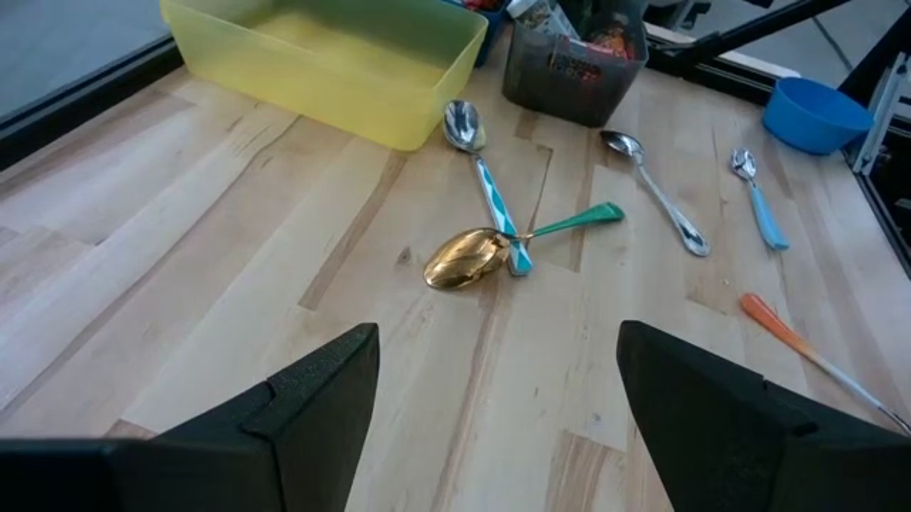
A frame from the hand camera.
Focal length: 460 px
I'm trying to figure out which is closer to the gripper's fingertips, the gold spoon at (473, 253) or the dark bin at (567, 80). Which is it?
gold spoon

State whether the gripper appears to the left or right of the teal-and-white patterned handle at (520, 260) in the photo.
left

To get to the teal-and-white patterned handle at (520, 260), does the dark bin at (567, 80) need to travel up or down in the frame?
down

